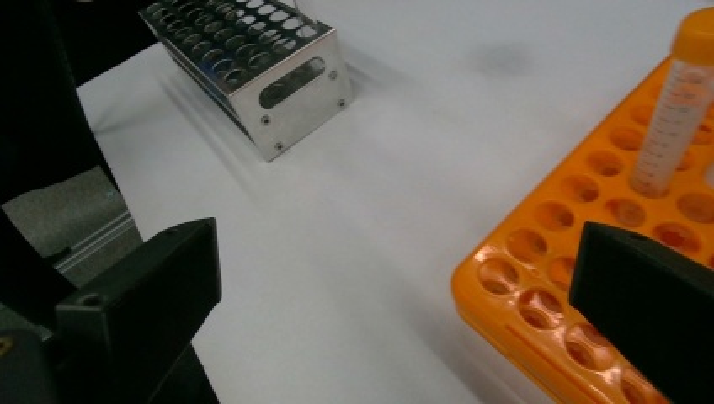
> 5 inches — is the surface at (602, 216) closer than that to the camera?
No
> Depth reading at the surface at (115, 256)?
47.9 inches
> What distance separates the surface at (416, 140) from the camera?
11.8 inches
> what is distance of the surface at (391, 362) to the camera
8.2 inches
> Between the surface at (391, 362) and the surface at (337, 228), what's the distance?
4.0 inches
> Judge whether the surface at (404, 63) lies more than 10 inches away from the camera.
Yes
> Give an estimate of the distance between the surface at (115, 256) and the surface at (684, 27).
57.0 inches
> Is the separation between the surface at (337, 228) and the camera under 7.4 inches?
No
